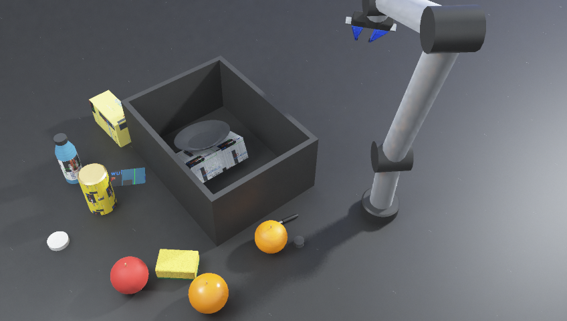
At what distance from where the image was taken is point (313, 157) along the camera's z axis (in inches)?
52.78

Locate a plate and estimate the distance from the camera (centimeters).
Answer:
(202,135), 141.2 centimeters

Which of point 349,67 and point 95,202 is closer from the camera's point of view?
point 95,202

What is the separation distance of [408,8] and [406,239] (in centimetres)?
57.9

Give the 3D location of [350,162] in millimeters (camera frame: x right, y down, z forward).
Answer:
(179, 4, 1485)

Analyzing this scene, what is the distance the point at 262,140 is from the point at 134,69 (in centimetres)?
50.8

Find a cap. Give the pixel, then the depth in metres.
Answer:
(58, 241), 1.288 metres

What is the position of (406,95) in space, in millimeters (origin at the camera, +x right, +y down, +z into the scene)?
(224, -118, 1011)

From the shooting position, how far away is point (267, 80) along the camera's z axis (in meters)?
1.704

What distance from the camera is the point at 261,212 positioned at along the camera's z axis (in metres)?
1.337

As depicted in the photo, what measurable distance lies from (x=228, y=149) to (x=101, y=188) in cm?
31.6

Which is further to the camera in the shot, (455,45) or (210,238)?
(210,238)

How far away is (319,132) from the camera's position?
1559mm

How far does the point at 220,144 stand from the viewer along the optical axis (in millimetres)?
1400

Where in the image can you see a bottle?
(67, 158)

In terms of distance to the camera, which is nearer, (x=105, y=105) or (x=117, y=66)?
(x=105, y=105)

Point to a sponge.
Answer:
(177, 264)

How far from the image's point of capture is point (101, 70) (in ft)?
5.648

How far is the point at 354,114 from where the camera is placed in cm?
161.1

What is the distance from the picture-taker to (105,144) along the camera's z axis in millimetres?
1513

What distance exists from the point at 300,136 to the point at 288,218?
0.200 meters
